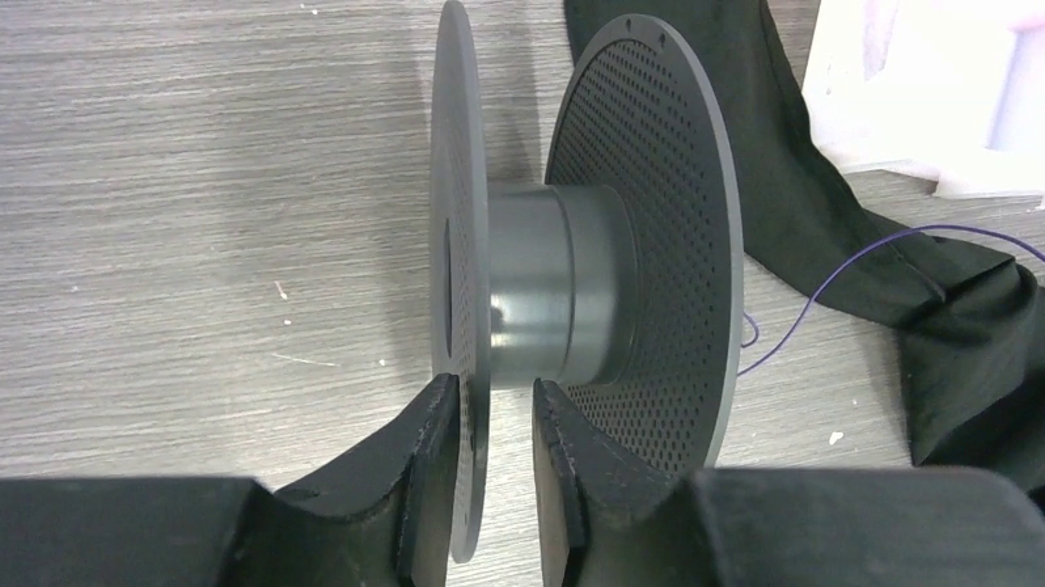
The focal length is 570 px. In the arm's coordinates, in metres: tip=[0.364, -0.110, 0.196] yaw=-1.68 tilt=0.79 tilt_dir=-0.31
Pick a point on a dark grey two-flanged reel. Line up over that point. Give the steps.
Dark grey two-flanged reel: at (586, 262)
Where the gripper would land: (493, 385)
Error right in the image: about 0.038 m
Error up in the image: about 0.031 m
Image right, in the arm's axes = (cos(yaw), sin(yaw)) = (cos(-1.68), sin(-1.68)) = (-0.109, -0.994)
Image up, in the arm's axes = (-sin(yaw), cos(yaw)) = (0.994, -0.109)
Move = error right * image right + error up * image up = 0.038 * (-0.109, -0.994) + 0.031 * (0.994, -0.109) = (0.027, -0.041) m
Target = tip + move = (0.364, -0.110) + (0.027, -0.041) = (0.391, -0.151) m
Distance to move = sqrt(0.027^2 + (-0.041)^2) = 0.049 m
Lined up already (within 0.02 m)? 0.049 >= 0.02, so no
